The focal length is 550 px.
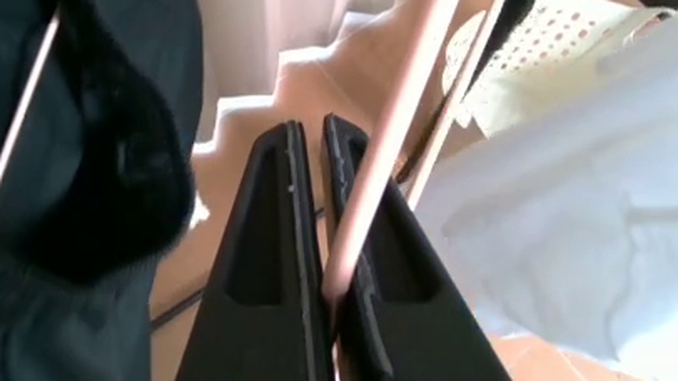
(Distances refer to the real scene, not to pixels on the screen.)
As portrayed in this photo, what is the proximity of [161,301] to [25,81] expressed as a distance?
0.951 m

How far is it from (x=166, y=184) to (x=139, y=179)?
1.9 cm

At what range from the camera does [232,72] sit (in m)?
1.163

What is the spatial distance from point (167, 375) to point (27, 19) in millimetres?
976

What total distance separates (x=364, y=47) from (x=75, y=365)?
123.5 cm

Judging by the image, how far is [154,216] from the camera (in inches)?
11.17

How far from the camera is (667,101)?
0.319 metres

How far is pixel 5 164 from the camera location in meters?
0.245

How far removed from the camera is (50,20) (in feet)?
0.858

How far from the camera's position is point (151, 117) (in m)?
0.282

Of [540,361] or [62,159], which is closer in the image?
[62,159]

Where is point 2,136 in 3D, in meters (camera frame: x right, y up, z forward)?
(-0.162, 0.026, 0.244)

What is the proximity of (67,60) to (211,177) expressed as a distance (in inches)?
38.21

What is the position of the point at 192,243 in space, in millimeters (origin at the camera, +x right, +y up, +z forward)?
(-323, -114, 1179)

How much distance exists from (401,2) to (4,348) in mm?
1373

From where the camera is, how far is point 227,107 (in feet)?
4.245

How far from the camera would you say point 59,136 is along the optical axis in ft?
0.926

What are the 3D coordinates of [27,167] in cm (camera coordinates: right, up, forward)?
(-15.8, 1.1, 26.0)

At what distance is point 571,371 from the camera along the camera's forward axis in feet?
3.898

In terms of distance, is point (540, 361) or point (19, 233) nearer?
point (19, 233)
